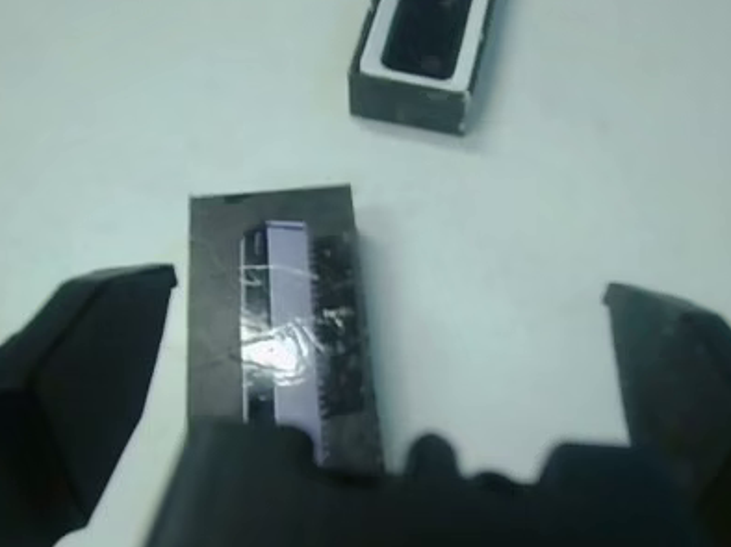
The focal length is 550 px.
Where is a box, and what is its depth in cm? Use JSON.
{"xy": [275, 319], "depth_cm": 16.7}
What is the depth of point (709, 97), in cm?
23.8
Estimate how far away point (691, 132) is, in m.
0.231
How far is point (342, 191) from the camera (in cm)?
18.2
